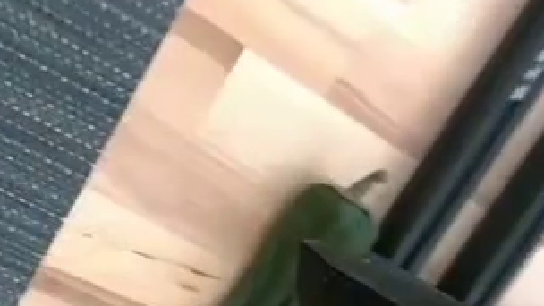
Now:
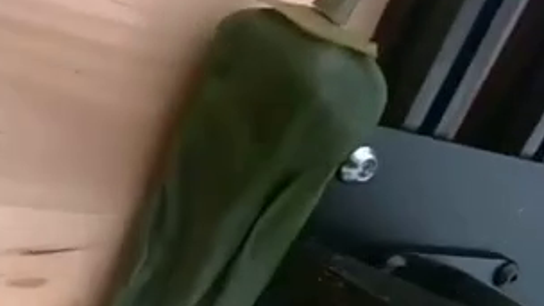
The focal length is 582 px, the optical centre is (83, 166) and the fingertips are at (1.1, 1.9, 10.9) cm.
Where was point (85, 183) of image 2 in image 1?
[228, 243]
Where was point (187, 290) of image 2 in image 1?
out of view
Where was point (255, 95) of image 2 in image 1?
[316, 216]
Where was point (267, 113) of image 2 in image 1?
[319, 225]
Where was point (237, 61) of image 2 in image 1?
[310, 202]
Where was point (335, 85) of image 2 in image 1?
[353, 221]
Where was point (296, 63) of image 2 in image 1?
[335, 206]
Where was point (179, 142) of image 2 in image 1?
[278, 235]
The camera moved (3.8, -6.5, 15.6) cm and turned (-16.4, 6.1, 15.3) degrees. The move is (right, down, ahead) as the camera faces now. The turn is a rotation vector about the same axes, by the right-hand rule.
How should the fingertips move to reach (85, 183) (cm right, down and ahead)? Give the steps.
Same point in image 1: (228, 243)
Lens distortion: small
With the camera's turn undone = (228, 243) rotated by (16.4, -6.1, -15.3) degrees = (158, 45)
Disparity in y = 45 − 183 = -138 px
Pixels from centre = 45 − 166 = -121 px
Depth = (focal length × move down − pixels from centre × move ahead) ÷ disparity = (582 × (-6.5) − (-121) × 15.6) ÷ (-138) = (-3783 − (-1887.6)) ÷ (-138) = -1895.4 ÷ (-138) = 13.7 cm
Right of the camera = (x − centre x) × depth ÷ focal length = (85 − 83) × 13.7 ÷ 582 = 0.0 cm
Down from the camera = (y − centre y) × depth ÷ focal length = (183 − 166) × 13.7 ÷ 582 = 0.4 cm
Offset = (right, down, depth) − fingertips = (0.0, 0.4, 13.7) − (1.1, 1.9, 10.9) = (-1.1, -1.5, 2.8) cm
Between the fingers? no
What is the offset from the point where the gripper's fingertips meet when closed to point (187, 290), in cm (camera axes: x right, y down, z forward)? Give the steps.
Same point in image 1: out of view, so can't triangulate
Estimated depth ≈ 13.6 cm
Right of the camera = (x − centre x) × depth ÷ focal length = (187 − 83) × 13.6 ÷ 582 = 2.4 cm
Down from the camera = (y − centre y) × depth ÷ focal length = (290 − 166) × 13.6 ÷ 582 = 2.9 cm
Offset = (right, down, depth) − fingertips = (2.4, 2.9, 13.6) − (1.1, 1.9, 10.9) = (1.3, 1.0, 2.7) cm
Between the fingers? no
